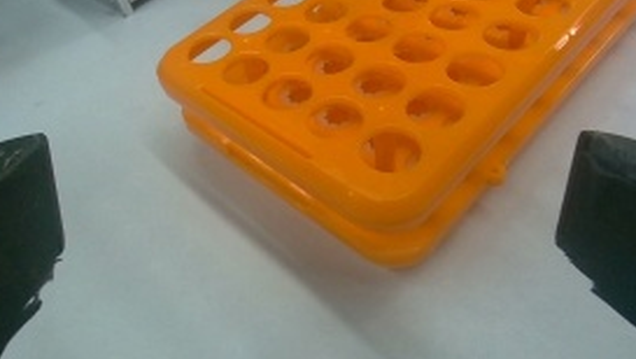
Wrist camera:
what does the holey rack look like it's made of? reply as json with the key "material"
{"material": "plastic"}
The point at (464,94) — depth? Tell me briefly.
Close to 16.5 cm.
Between the point at (19,101) and the orange rack @ (432,50), which is further from where the shot was taken? Answer in a sentence.
The point at (19,101) is further away.
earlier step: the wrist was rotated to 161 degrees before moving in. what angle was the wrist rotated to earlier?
the wrist was rotated to 161 degrees.
how far away is the point at (143,66) from the camera in this shot
Tell me briefly.
27.9 cm, roughly.
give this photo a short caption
orange rack between dark gripper fingers
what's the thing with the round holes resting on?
the orange rack is resting on a pale, whitish surface.
